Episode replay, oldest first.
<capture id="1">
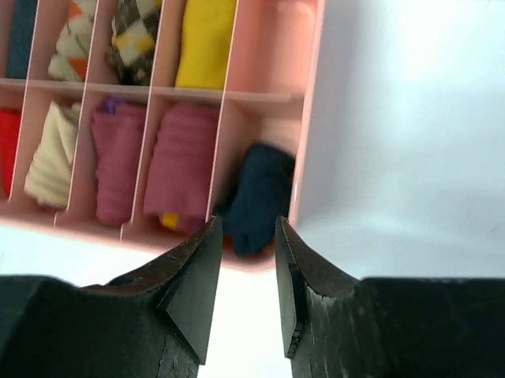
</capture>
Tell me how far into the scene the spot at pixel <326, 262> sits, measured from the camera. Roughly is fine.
93 mm.
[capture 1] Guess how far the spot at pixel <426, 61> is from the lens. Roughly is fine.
252 mm.
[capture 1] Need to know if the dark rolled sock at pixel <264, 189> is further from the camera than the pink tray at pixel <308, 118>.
Yes.
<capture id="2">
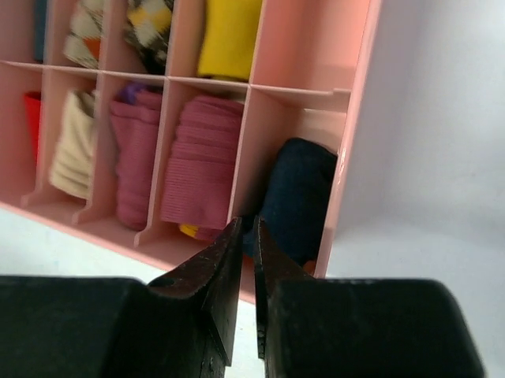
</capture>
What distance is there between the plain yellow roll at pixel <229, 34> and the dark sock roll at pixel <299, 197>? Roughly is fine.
113 mm.
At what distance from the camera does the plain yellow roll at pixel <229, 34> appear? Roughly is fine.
198 mm.
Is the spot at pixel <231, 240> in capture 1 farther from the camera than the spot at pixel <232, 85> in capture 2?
Yes.
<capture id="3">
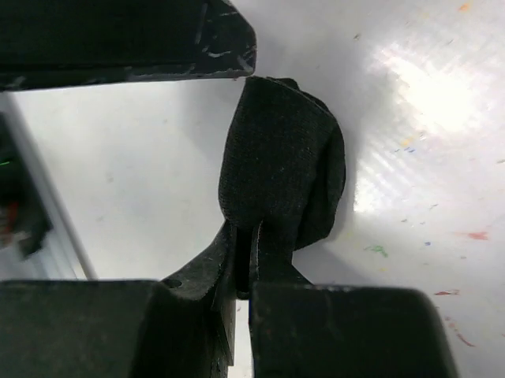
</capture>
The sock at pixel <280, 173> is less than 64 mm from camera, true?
No.
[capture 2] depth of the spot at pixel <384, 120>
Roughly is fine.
210 mm.
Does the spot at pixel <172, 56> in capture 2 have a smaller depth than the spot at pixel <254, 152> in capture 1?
Yes.
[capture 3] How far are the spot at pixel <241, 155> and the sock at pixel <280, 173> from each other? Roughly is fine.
19 mm.
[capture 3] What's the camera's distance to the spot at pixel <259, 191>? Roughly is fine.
133 mm.
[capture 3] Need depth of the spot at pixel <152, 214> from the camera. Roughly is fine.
240 mm.
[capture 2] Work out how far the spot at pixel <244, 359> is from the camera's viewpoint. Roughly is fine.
268 mm.
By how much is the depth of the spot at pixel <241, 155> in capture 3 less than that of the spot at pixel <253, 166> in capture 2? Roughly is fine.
64 mm.
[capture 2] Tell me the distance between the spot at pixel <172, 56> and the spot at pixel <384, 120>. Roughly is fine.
146 mm.
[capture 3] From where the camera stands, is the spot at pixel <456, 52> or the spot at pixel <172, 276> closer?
The spot at pixel <172, 276>.
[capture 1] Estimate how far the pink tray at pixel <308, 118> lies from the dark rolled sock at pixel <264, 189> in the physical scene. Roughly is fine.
60 mm.
